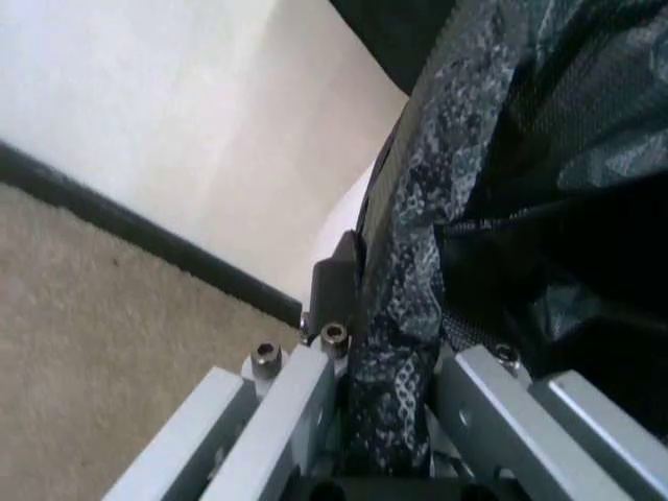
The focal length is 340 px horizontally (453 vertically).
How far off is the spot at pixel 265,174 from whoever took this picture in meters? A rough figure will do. 0.42 m
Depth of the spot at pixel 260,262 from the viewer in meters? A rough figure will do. 0.54 m
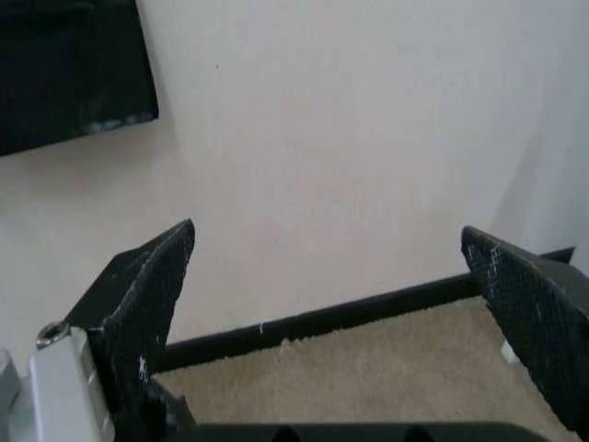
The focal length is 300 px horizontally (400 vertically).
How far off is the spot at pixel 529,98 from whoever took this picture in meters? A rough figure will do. 0.53 m
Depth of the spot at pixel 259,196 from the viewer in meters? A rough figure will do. 0.53 m
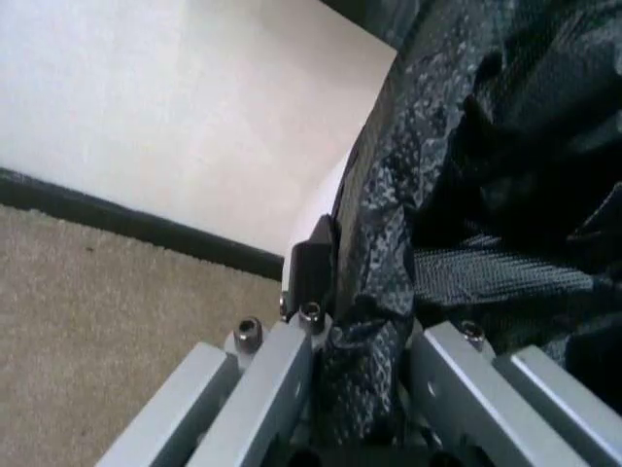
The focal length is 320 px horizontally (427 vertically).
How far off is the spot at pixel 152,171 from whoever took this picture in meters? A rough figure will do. 0.44 m
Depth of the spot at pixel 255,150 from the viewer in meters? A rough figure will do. 0.44 m
